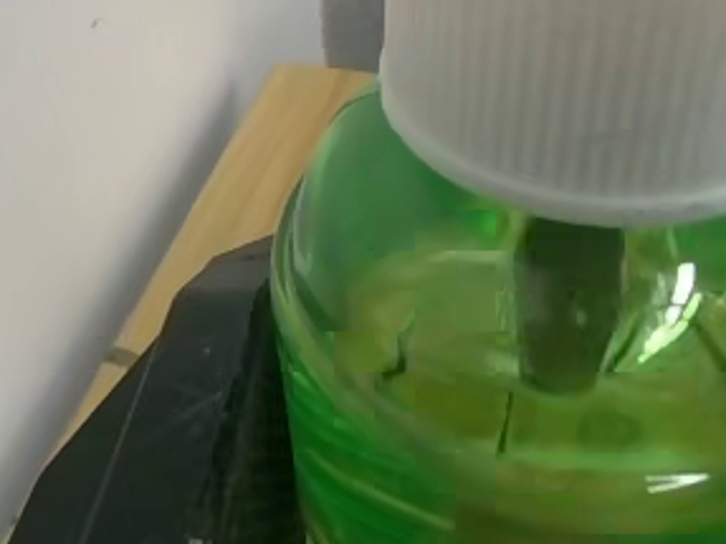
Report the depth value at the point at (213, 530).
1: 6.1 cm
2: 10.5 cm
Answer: 1
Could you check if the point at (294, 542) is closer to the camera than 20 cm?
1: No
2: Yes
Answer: 2
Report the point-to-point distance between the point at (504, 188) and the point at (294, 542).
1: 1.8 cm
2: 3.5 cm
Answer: 2
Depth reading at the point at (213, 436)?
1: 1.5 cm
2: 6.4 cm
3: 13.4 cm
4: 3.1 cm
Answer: 2
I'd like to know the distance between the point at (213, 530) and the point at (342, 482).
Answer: 1.2 cm
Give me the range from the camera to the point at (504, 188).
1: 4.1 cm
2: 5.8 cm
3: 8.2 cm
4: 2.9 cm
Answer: 2
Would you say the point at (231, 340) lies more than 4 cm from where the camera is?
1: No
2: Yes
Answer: 2
